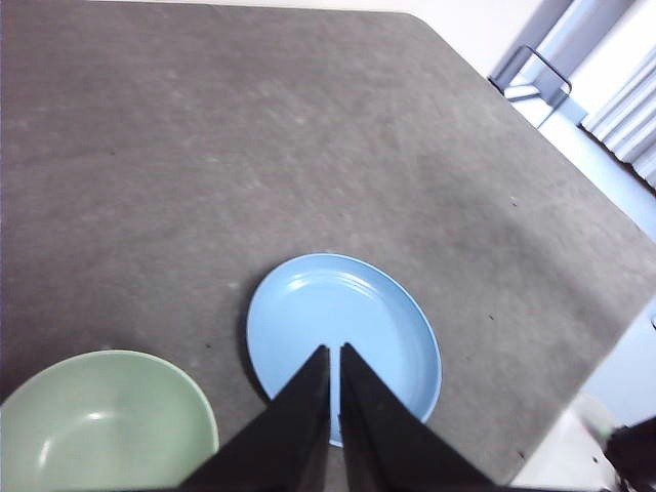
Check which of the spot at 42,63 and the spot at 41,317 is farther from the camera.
I'd go with the spot at 42,63.

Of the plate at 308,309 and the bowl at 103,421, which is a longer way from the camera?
The plate is the more distant one.

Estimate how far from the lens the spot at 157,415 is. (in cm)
I'd estimate 34.7 centimeters.

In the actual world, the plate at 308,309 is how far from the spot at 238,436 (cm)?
39.1 centimeters or so.

